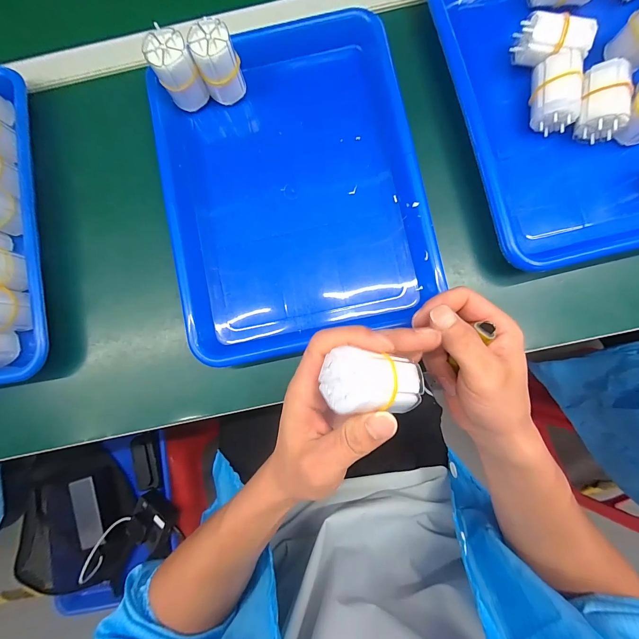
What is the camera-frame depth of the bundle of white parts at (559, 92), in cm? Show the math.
Edge pixels: (561, 49), (553, 132)
Real size parallel to the image plane ~ 8.1 cm
Size in the image = sqrt((561 - 553)**2 + (132 - 49)**2) = 83 px
Focal length ~ 310 px
Distance = focal length * real size / size in the image = 310 * 8.1 / 83 = 30.3 cm
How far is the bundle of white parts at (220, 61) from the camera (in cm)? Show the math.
Edge pixels: (199, 19), (234, 104)
Real size parallel to the image plane ~ 9.2 cm
Size in the image = sqrt((234 - 199)**2 + (104 - 19)**2) = 92 px
Distance = focal length * real size / size in the image = 310 * 9.2 / 92 = 31.0 cm
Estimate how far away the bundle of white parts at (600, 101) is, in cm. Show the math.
Edge pixels: (615, 58), (599, 141)
Real size parallel to the image plane ~ 8.0 cm
Size in the image = sqrt((615 - 599)**2 + (141 - 58)**2) = 85 px
Distance = focal length * real size / size in the image = 310 * 8.0 / 85 = 29.2 cm
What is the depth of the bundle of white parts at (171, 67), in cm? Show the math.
Edge pixels: (154, 23), (197, 110)
Real size parallel to the image plane ~ 9.8 cm
Size in the image = sqrt((197 - 154)**2 + (110 - 23)**2) = 97 px
Distance = focal length * real size / size in the image = 310 * 9.8 / 97 = 31.3 cm
